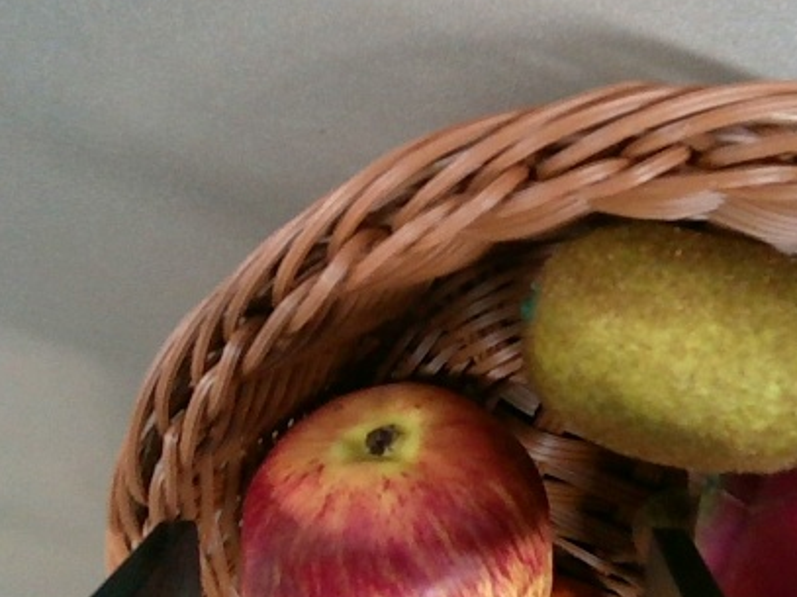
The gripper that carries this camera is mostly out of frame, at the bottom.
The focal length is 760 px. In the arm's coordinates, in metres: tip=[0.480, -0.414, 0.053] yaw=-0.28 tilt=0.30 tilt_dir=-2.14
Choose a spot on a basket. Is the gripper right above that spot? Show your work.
Basket: at (429, 226)
Where the gripper would land: (424, 571)
Error right in the picture ≈ 0.007 m
Error up in the picture ≈ 0.082 m
Picture right, in the arm's axes = (cos(yaw), sin(yaw)) = (cos(-0.28), sin(-0.28)) = (0.961, -0.276)
Picture up, in the arm's axes = (-sin(yaw), cos(yaw)) = (0.276, 0.961)
Move = error right * picture right + error up * picture up = 0.007 * (0.961, -0.276) + 0.082 * (0.276, 0.961) = (0.029, 0.077) m
New position = tip + move = (0.480, -0.414) + (0.029, 0.077) = (0.509, -0.337) m
Distance to move = sqrt(0.029^2 + 0.077^2) = 0.082 m
Lined up (within 0.02 m)? 0.082 >= 0.02, so no
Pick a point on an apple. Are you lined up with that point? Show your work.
Apple: at (394, 556)
Where the gripper would land: (424, 571)
Error right in the picture ≈ -0.002 m
Error up in the picture ≈ 0.019 m
Picture right, in the arm's axes = (cos(yaw), sin(yaw)) = (cos(-0.28), sin(-0.28)) = (0.961, -0.276)
Picture up, in the arm's axes = (-sin(yaw), cos(yaw)) = (0.276, 0.961)
Move = error right * picture right + error up * picture up = -0.002 * (0.961, -0.276) + 0.019 * (0.276, 0.961) = (0.003, 0.019) m
New position = tip + move = (0.480, -0.414) + (0.003, 0.019) = (0.483, -0.395) m
Distance to move = sqrt(0.003^2 + 0.019^2) = 0.019 m
Lined up (within 0.02 m)? 0.019 < 0.02, so yes
